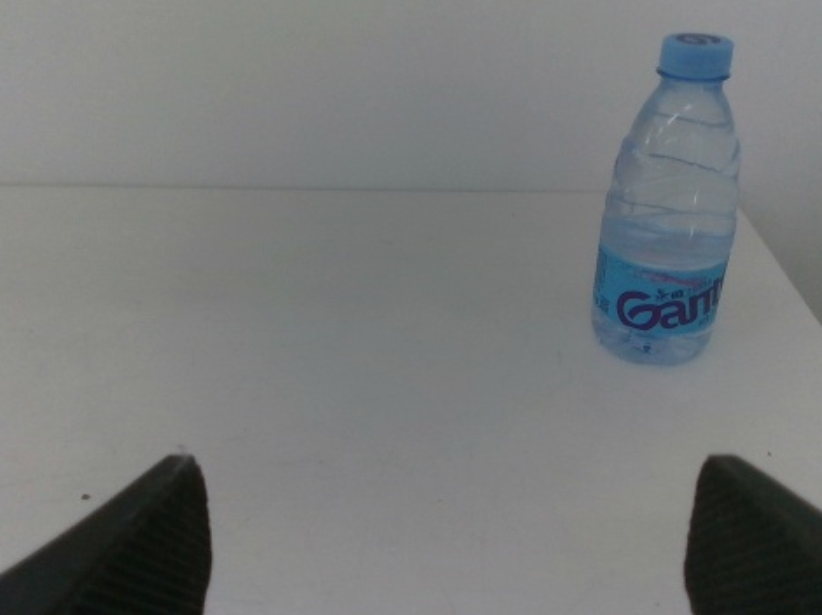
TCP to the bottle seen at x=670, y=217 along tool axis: 0.282 m.
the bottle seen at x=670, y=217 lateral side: Right.
